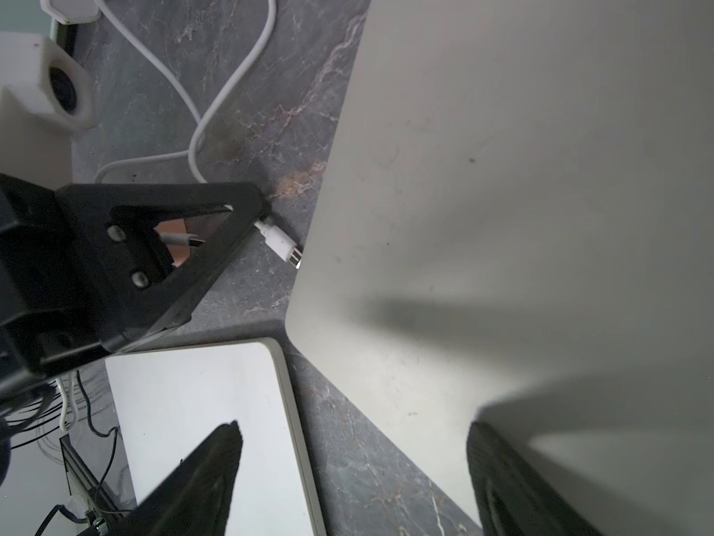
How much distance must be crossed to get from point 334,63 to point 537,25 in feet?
0.257

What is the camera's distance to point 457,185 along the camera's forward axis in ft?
0.307

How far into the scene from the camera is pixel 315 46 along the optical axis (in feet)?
0.432

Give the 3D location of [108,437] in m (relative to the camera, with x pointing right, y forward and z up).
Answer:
(-0.342, 0.413, -0.218)

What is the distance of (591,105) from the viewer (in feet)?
0.241

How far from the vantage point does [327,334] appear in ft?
0.435

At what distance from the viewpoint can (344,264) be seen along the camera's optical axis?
4.83 inches

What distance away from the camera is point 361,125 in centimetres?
11.1

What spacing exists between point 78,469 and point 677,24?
849 mm

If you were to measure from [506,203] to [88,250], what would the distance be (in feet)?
0.515

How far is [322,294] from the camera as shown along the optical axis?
13.1 centimetres

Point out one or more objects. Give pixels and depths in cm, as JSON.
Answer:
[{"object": "plug", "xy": [282, 242], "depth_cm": 15.6}]

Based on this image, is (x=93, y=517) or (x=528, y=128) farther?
(x=93, y=517)

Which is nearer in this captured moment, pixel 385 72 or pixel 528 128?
pixel 528 128

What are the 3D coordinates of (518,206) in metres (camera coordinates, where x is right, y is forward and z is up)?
(0.046, 0.085, 0.016)

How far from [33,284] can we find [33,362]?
0.024 metres

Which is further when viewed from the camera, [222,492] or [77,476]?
[77,476]

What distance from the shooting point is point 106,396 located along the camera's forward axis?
39.3cm
